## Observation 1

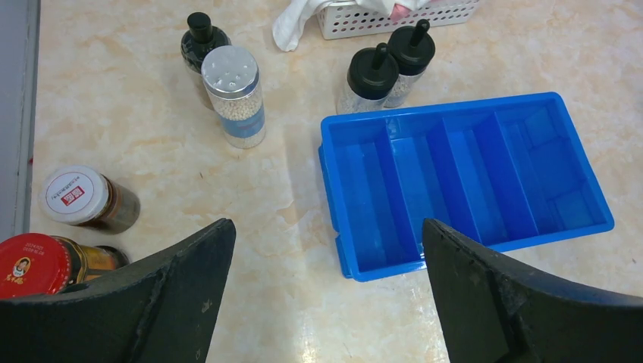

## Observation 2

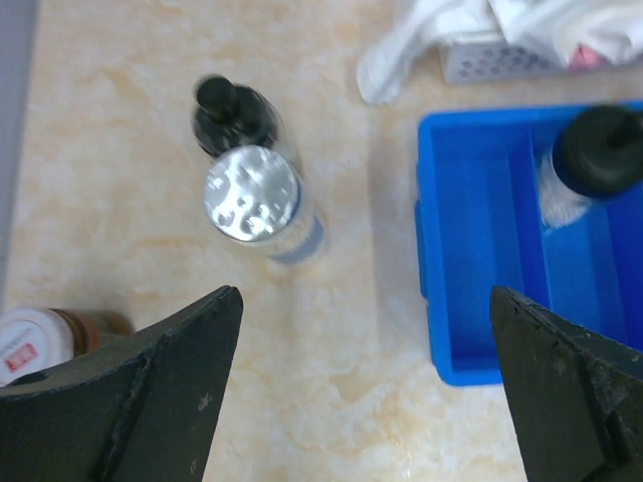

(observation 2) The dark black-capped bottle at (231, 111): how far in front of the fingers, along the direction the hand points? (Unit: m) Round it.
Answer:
0.17 m.
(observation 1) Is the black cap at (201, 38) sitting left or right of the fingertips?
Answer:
Left.
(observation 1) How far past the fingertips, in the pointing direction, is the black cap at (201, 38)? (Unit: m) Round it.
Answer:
0.28 m.
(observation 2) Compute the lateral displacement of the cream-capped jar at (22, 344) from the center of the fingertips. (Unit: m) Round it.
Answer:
0.24 m left.
